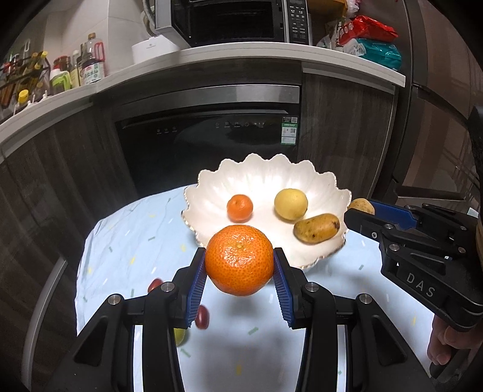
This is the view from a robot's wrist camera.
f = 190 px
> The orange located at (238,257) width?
roughly 3.9 centimetres
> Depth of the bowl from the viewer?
Close to 39.9 centimetres.
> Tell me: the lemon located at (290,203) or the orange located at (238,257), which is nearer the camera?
The orange is closer.
